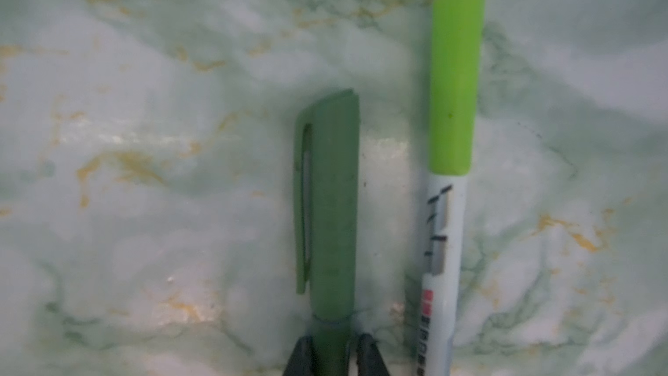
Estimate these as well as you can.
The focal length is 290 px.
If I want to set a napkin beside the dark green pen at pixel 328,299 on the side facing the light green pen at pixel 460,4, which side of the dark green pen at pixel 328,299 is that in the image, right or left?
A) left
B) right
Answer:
B
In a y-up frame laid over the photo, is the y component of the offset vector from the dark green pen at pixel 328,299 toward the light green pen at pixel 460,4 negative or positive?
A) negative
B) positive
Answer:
B
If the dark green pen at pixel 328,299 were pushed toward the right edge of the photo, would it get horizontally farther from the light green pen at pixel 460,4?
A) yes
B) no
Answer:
B
